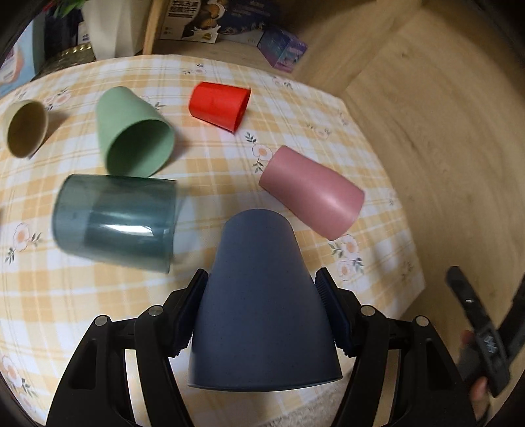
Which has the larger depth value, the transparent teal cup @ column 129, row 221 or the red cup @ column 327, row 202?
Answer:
The red cup.
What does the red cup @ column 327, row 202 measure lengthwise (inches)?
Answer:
Approx. 4.1 in.
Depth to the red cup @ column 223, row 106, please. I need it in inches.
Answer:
Approx. 8.1 in.
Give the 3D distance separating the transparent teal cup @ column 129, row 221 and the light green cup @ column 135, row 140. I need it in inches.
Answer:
Approx. 4.9 in.
